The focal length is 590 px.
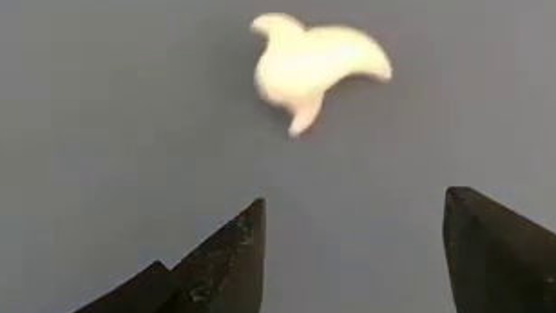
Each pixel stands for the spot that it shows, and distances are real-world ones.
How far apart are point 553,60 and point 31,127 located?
0.122m

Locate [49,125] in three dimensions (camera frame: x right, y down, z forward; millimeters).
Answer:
(-45, -6, 117)

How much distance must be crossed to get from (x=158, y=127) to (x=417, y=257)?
65mm

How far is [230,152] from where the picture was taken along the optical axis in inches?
4.93

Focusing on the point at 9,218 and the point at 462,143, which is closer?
the point at 9,218

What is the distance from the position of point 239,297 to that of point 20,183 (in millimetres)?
60

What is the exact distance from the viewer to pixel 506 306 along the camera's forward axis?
8.1 cm

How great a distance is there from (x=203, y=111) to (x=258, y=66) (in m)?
0.016

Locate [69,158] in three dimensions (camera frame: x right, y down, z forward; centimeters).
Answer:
(-4.2, 0.0, 11.8)

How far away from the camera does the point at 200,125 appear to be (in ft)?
0.406

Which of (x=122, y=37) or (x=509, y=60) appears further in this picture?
(x=509, y=60)

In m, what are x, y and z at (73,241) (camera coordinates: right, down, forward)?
(-0.041, 0.017, 0.118)

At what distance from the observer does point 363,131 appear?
0.433 ft

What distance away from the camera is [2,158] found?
0.115 m

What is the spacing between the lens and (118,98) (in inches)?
4.72

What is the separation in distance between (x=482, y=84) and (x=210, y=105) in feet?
0.214

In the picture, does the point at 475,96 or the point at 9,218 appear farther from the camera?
the point at 475,96

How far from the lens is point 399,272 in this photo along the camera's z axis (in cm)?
13.4

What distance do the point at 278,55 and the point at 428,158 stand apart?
0.145 feet

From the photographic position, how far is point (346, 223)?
0.131 meters

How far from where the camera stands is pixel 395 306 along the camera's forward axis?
0.439 ft
